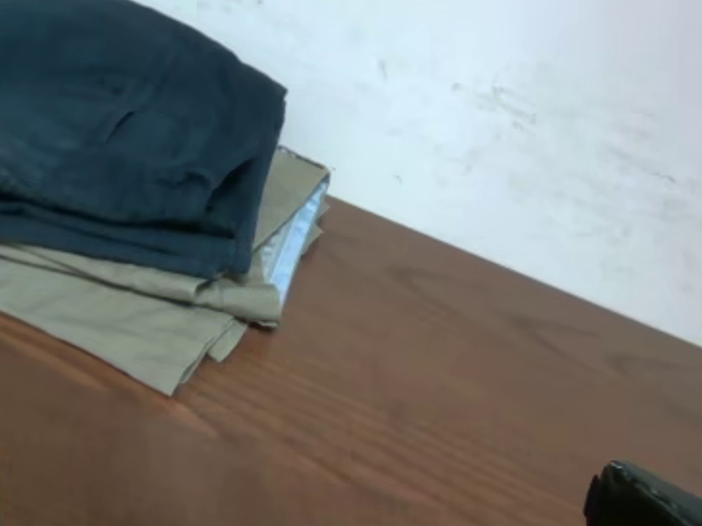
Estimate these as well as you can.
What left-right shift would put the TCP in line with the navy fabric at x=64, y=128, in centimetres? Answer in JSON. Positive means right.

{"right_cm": -15.1}

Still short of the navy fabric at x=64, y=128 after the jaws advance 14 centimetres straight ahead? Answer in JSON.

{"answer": true}

